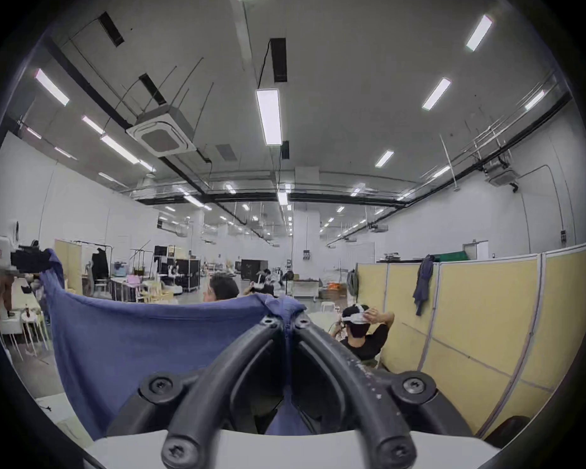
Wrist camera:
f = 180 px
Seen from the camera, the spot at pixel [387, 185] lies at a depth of 293.8 inches.
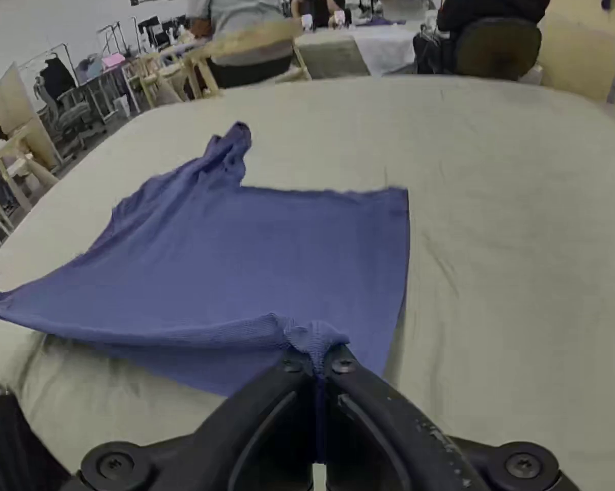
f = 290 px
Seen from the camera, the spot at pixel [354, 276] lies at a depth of 12.8 inches.
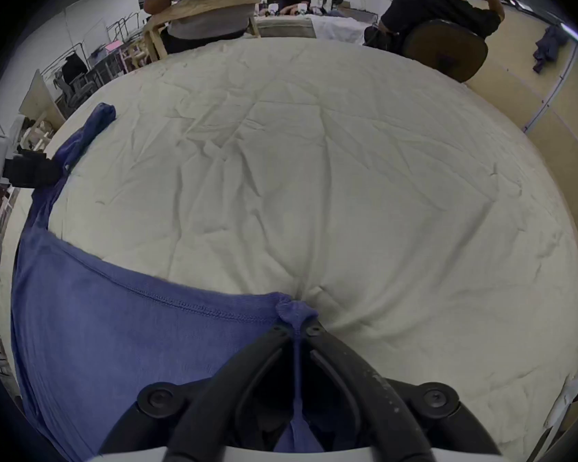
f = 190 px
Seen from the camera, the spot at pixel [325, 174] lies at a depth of 5.2 inches.
